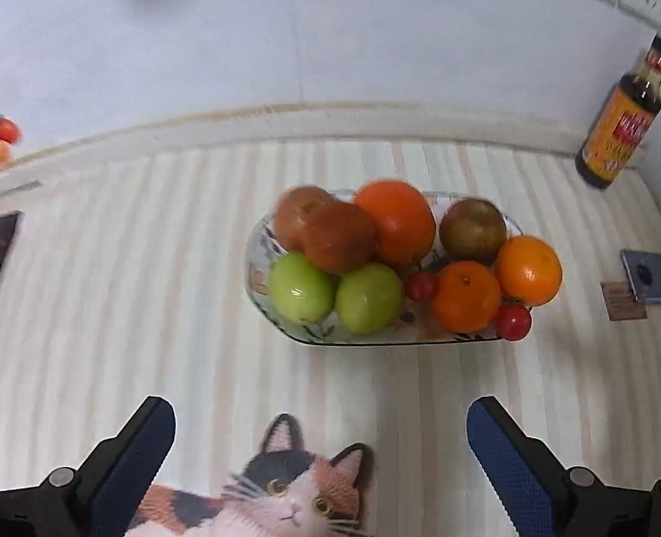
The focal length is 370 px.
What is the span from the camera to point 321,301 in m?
0.281

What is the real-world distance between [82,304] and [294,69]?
1.141 ft

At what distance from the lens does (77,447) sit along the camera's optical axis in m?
0.261

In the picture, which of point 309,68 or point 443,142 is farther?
point 443,142

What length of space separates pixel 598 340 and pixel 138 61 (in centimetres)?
58.4

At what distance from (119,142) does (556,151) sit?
1.986 ft

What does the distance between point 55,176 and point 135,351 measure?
13.63 inches

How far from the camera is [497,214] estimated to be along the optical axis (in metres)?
0.304

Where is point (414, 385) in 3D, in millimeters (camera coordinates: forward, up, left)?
(294, -99, -73)

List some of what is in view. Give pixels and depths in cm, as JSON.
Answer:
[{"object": "fruit plate", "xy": [317, 334], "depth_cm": 29.8}]

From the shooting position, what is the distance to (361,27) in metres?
0.312

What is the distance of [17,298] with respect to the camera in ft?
1.108

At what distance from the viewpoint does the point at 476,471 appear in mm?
256

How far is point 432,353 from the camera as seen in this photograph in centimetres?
30.8

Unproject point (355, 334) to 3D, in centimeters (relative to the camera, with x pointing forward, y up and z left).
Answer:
(29.0, -5.3, -2.1)

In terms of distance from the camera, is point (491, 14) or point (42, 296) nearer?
point (491, 14)

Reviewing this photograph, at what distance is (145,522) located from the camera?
23.2 centimetres

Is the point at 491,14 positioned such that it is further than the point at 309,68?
No
